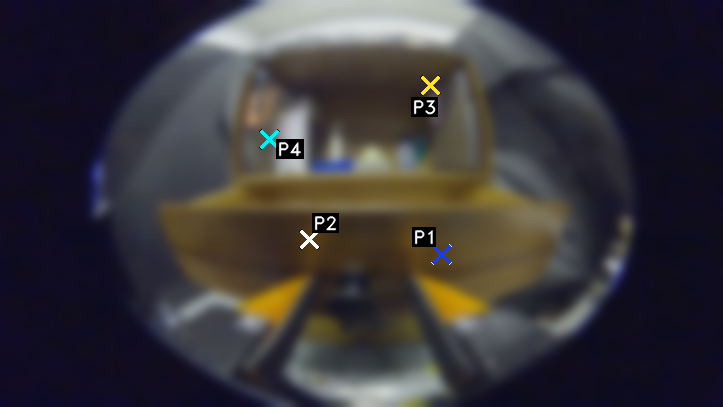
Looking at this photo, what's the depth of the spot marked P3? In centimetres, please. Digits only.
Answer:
47.8
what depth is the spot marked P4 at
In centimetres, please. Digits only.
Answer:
43.8
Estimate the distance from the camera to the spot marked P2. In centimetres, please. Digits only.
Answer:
13.6
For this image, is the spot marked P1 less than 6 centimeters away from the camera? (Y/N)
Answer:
N
